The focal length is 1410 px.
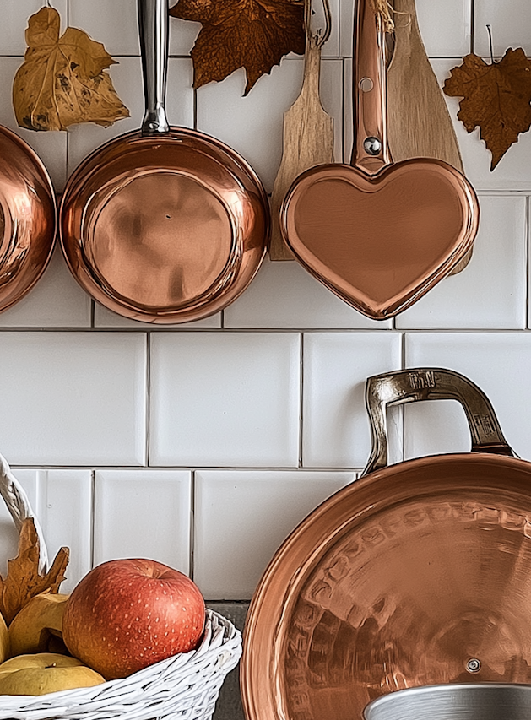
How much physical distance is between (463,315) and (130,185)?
0.30 metres

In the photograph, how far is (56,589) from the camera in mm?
1178

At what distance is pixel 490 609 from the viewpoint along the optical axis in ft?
3.93

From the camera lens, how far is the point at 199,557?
1.24m

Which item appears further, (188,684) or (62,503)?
(62,503)

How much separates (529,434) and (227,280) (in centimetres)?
29

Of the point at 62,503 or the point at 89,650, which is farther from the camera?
the point at 62,503

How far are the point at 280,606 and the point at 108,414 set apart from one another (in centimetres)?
22

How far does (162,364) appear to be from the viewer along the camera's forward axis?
124 cm

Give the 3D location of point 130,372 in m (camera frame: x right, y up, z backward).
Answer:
(-0.12, -0.01, -1.24)

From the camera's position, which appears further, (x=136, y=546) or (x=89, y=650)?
(x=136, y=546)

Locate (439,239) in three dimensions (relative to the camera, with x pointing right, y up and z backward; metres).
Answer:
(0.14, 0.10, -1.13)

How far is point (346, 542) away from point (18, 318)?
342 mm

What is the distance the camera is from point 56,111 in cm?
119

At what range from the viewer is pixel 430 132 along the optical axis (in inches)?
46.4

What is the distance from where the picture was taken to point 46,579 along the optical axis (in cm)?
118

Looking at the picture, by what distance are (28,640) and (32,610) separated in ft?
0.07

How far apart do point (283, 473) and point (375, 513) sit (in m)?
0.09

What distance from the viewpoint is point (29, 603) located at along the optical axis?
1.14m

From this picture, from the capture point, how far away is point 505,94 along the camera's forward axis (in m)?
1.16

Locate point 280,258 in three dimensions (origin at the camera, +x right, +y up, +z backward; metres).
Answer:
(0.01, 0.09, -1.21)
